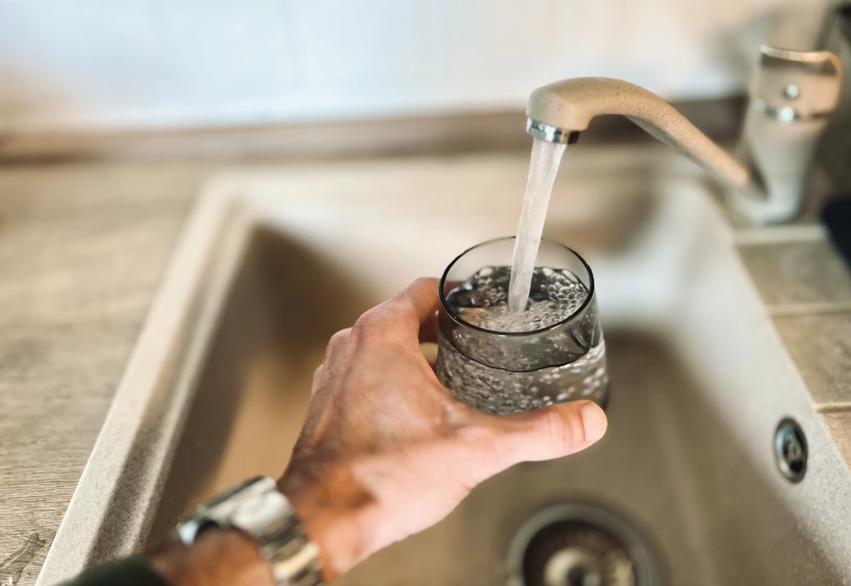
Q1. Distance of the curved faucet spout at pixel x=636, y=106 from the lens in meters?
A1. 0.648

